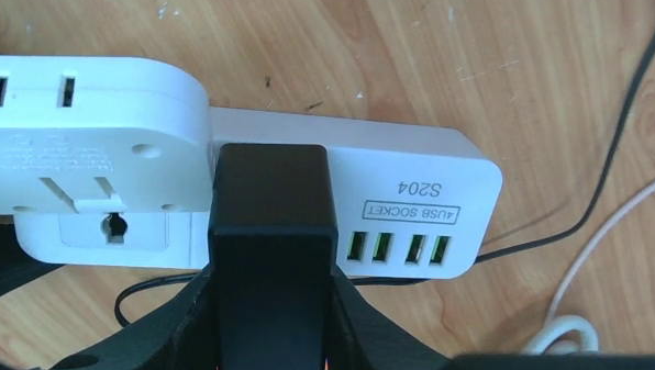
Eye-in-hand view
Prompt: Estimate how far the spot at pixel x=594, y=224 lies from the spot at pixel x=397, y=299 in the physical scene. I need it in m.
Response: Measured in 3D, the distance from the spot at pixel x=397, y=299 to the spot at pixel x=594, y=224 is 0.094 m.

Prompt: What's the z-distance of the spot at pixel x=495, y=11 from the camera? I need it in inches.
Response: The spot at pixel x=495, y=11 is at a depth of 6.7 in.

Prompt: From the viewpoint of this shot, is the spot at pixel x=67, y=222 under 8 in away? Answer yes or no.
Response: Yes.

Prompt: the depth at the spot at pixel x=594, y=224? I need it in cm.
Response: From where the picture was taken, the spot at pixel x=594, y=224 is about 21.9 cm away.

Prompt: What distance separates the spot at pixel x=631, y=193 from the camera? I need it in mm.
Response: In camera coordinates, the spot at pixel x=631, y=193 has a depth of 214 mm.

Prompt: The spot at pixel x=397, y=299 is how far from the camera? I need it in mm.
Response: From the lens, the spot at pixel x=397, y=299 is about 220 mm away.

